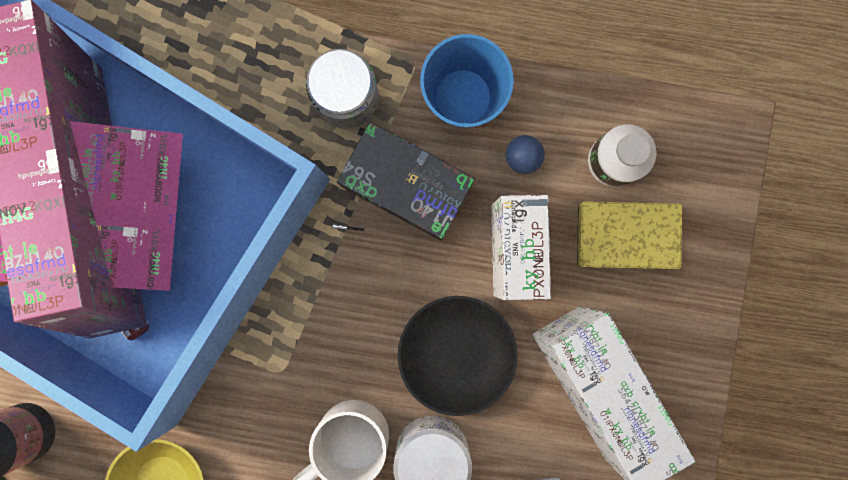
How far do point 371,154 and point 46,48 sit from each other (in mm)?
317

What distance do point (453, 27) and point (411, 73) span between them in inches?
33.27

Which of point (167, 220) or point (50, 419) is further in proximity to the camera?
point (50, 419)

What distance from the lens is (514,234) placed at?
41.61 inches

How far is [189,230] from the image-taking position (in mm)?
1219

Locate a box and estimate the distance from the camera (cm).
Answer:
(521, 247), 105.7 cm

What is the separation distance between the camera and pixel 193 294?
1.217m

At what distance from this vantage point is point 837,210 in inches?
80.23

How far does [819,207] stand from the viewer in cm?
203.8

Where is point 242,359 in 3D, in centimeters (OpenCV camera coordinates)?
(-18.7, 12.3, 121.9)

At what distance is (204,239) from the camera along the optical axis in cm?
121.9

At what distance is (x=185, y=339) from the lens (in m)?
1.216

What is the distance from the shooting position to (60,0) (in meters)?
1.228

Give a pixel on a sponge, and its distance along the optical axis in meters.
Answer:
(629, 235), 1.192 meters

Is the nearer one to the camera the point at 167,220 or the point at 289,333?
the point at 167,220

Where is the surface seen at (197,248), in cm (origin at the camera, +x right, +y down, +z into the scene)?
(-23.4, 0.9, 121.8)

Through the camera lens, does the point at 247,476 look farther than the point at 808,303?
No

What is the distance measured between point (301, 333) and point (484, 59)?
13.24 inches

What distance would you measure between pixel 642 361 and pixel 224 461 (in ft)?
1.454
